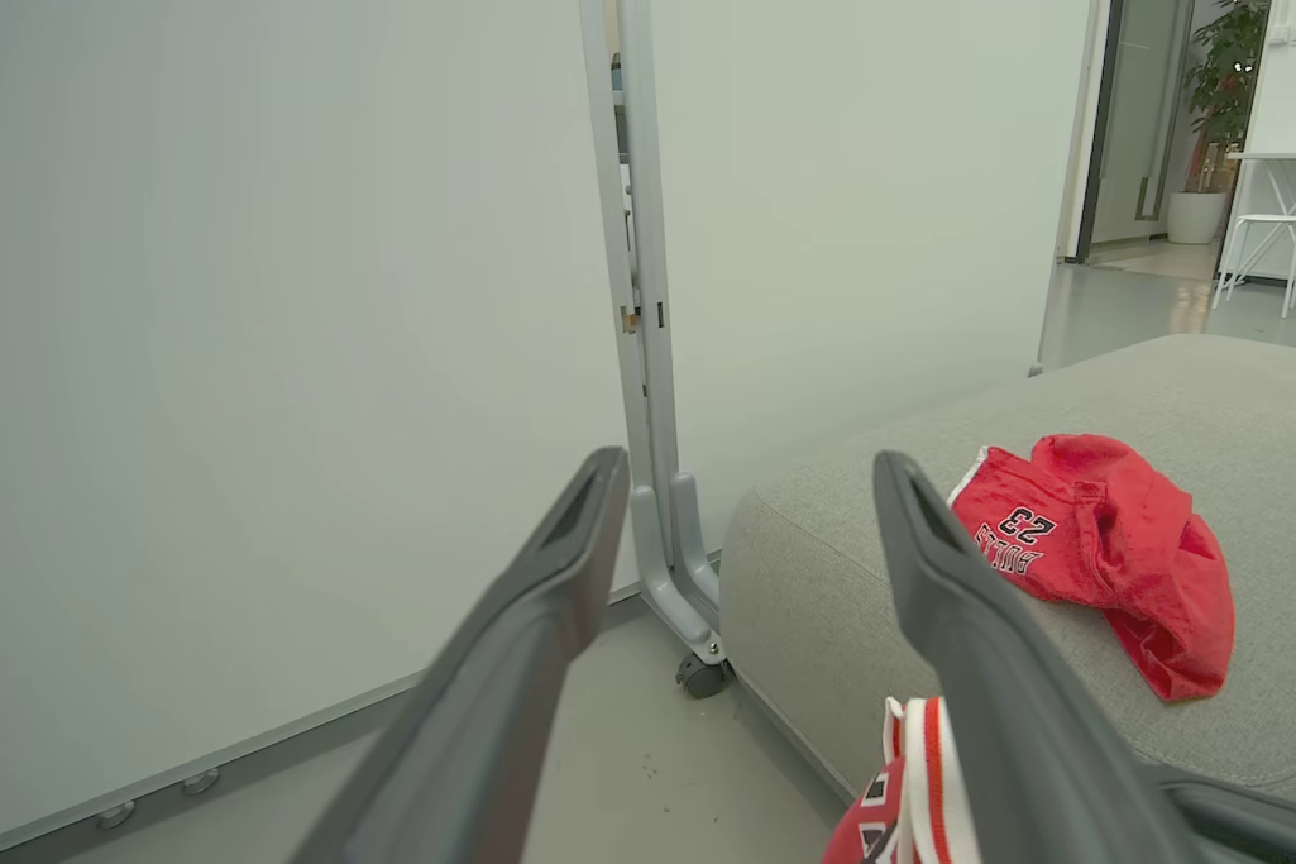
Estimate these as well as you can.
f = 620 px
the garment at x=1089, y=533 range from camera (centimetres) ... 44.5
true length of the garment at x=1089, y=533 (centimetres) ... 22.8
